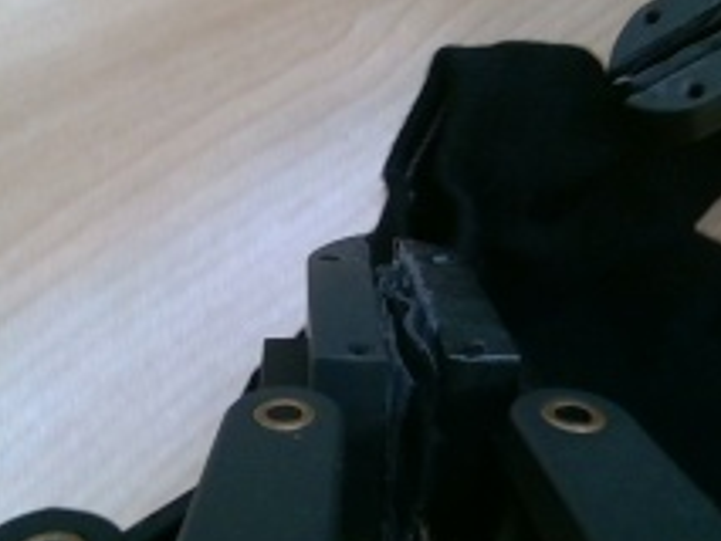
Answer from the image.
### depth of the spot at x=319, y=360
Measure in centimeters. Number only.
7.7

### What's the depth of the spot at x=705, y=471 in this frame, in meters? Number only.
0.185

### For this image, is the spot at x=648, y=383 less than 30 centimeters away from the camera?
Yes

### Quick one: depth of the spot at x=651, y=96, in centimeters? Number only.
14.6

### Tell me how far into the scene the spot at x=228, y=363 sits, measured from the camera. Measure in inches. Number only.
6.9

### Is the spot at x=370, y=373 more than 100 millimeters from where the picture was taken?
No

